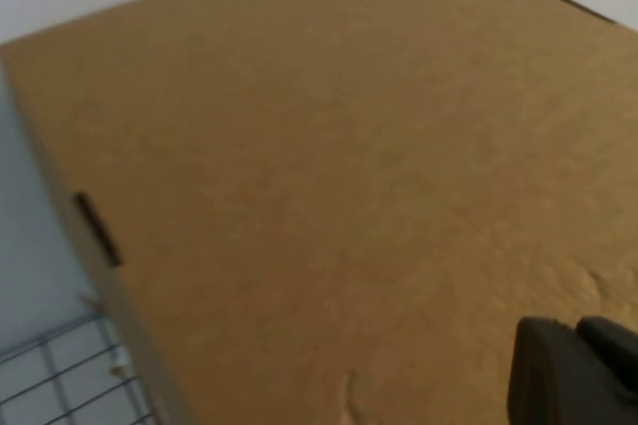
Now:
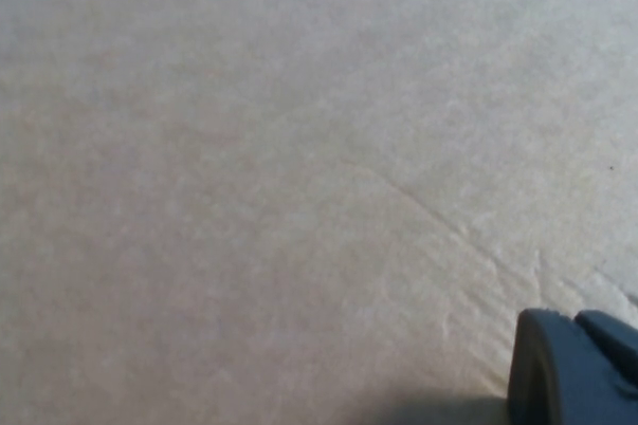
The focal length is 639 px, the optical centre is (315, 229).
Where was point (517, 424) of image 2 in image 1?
on the gripper
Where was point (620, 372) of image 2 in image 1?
on the gripper
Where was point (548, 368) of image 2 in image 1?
on the gripper
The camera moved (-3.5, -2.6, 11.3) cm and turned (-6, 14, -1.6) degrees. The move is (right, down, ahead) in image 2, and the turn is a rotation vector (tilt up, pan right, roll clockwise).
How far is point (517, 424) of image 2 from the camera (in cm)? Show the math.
Same point in image 1: it moves with the camera, so can't triangulate
Depth by eye ≈ 11.1 cm
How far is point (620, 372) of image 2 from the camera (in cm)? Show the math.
Same point in image 1: it moves with the camera, so can't triangulate
Depth by eye ≈ 9.3 cm
